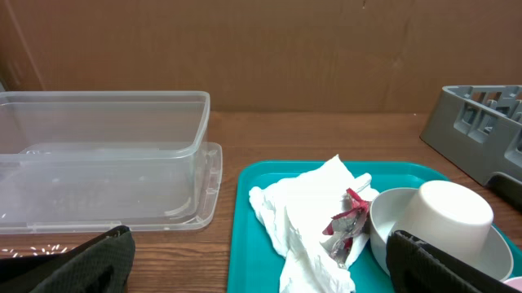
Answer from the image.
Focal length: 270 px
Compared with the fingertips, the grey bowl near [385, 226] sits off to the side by 14.0 cm right.
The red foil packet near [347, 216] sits 30.3 cm from the camera.
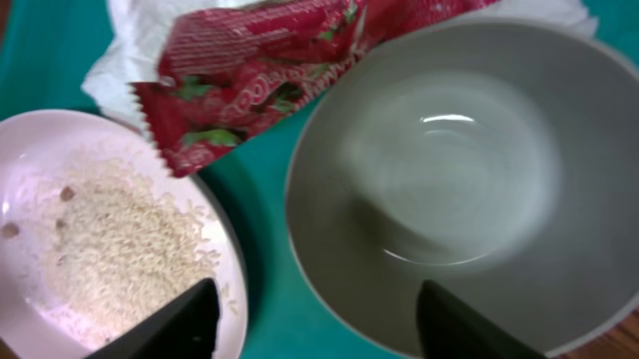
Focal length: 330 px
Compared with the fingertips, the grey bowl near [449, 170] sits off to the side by 5.9 cm right.
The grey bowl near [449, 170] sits 14.4 cm from the camera.
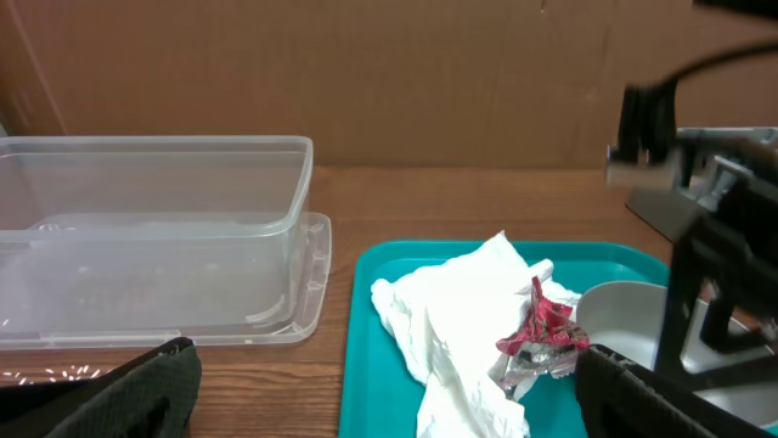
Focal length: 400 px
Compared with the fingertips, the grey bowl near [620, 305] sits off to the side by 17.5 cm right.
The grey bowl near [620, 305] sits 29.9 cm from the camera.
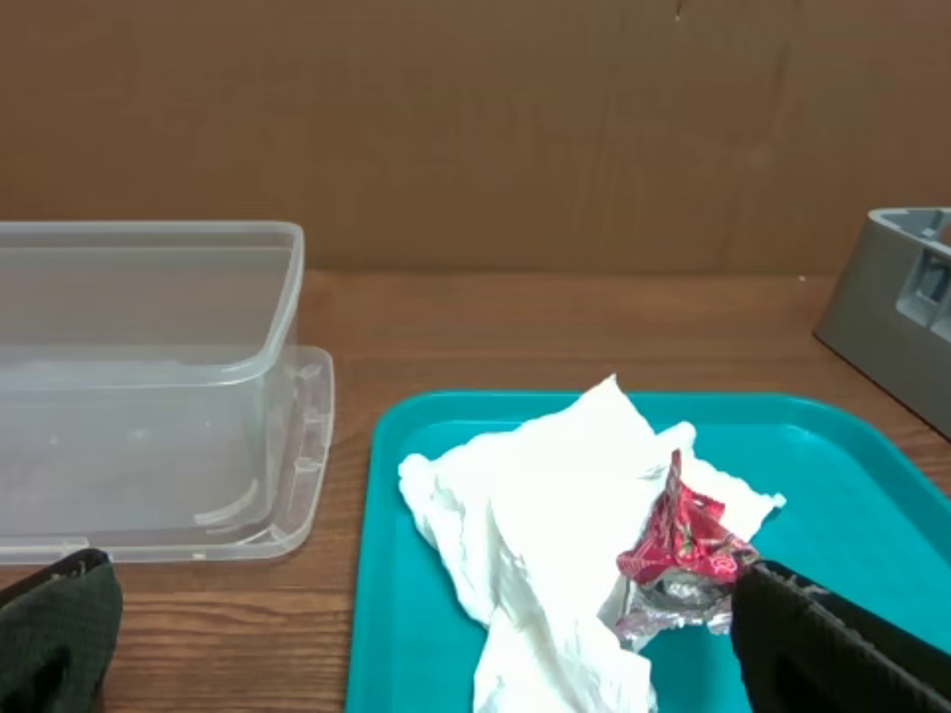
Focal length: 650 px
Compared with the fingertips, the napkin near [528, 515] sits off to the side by 4.6 cm right.
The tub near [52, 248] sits 38.8 cm from the camera.
